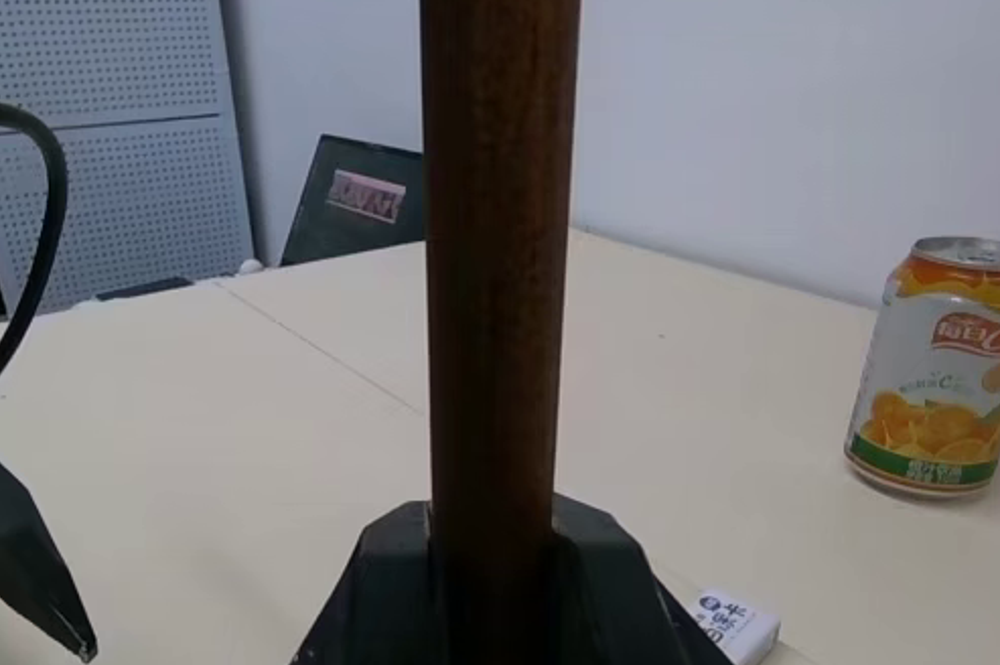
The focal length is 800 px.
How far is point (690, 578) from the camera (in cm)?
33.7
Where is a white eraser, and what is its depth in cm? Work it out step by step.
Location: (745, 633)
Endpoints: (705, 590), (767, 652)
Size in the image = √((767 - 705)² + (652 - 590)²) = 88 px
Real size ≈ 3.0 cm
Depth = focal length × real size / size in the image = 800 × 3.0 / 88 = 27.3 cm
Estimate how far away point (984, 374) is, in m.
0.342
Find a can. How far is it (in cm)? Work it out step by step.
Location: (966, 309)
Endpoints: (916, 491), (985, 239)
Size in the image = √((985 - 916)² + (491 - 239)²) = 261 px
Real size ≈ 11.9 cm
Depth = focal length × real size / size in the image = 800 × 11.9 / 261 = 36.5 cm
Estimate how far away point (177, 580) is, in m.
0.343
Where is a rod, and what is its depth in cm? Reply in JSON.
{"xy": [497, 21], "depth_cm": 6.2}
